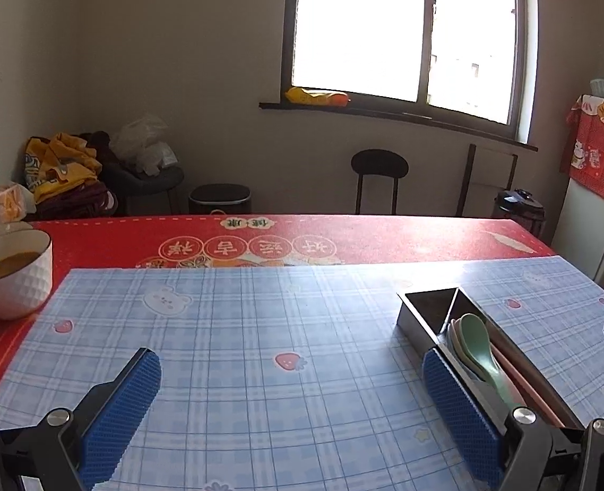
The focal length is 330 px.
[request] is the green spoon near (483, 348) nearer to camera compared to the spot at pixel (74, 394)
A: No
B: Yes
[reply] A
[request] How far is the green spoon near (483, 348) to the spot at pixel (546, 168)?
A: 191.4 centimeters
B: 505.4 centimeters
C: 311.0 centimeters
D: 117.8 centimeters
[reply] A
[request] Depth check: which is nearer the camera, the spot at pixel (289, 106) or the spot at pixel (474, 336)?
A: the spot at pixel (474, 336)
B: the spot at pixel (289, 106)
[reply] A
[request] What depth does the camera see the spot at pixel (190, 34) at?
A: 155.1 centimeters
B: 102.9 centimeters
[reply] B
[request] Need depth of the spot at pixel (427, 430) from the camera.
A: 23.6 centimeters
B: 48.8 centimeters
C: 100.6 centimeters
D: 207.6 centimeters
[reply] A
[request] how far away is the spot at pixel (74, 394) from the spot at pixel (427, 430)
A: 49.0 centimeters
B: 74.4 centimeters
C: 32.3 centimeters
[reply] C
